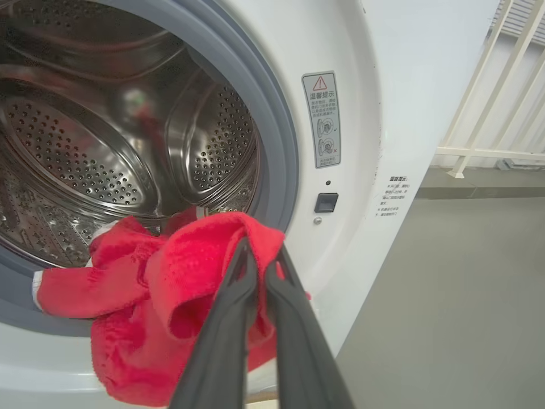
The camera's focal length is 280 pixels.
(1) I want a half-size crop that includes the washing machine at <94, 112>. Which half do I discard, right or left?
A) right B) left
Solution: A
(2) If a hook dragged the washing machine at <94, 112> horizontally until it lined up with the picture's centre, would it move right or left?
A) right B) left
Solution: A
